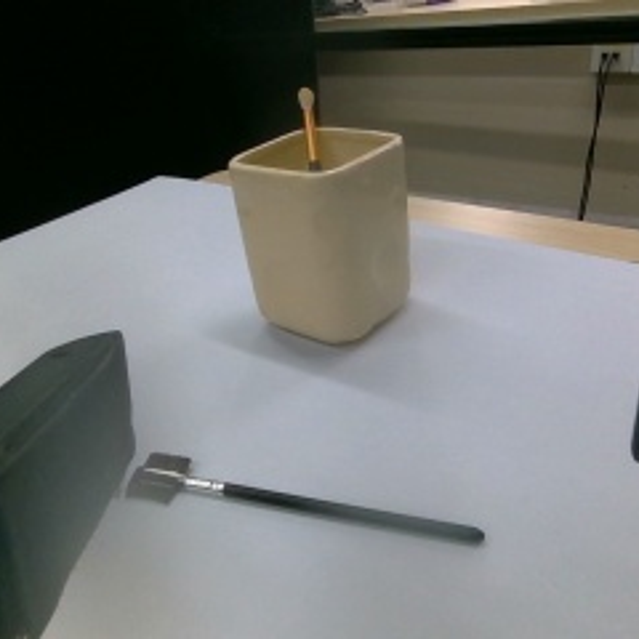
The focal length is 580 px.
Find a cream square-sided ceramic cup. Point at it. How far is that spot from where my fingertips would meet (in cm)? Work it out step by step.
Where the fingertips would meet: pixel (377, 351), depth ≈ 11.2 cm
Cream square-sided ceramic cup: pixel (323, 219), depth ≈ 30.4 cm
Ahead = object depth − fingertip depth = 30.4 − 11.2 = 19.2 cm
Right of the fingertips ≈ -1.3 cm
Down from the fingertips ≈ -5.8 cm
Total distance = √(ahead² + right² + down²) = √(19.2² + (-1.3)² + (-5.8)²) = 20.1 cm
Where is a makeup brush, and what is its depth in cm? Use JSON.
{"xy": [307, 102], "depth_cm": 36.8}
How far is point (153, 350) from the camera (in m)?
0.378
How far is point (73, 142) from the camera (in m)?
1.126
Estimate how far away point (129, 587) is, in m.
0.230
